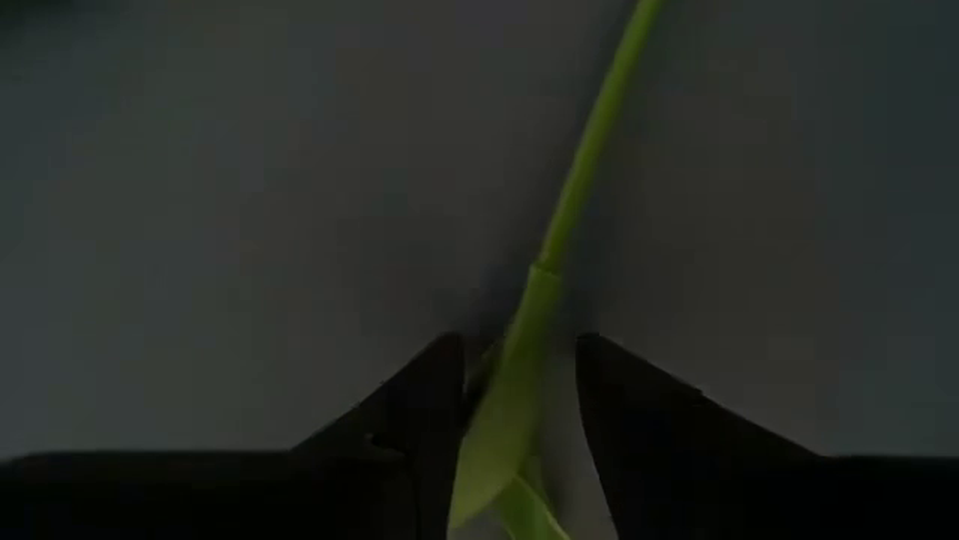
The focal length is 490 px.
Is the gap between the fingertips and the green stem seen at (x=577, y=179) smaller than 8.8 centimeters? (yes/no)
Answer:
yes
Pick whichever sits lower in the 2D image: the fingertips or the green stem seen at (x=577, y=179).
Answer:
the fingertips
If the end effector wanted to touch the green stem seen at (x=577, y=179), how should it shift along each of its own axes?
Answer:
right: 1.1 centimeters, up: 3.9 centimeters and forward: 1.1 centimeters
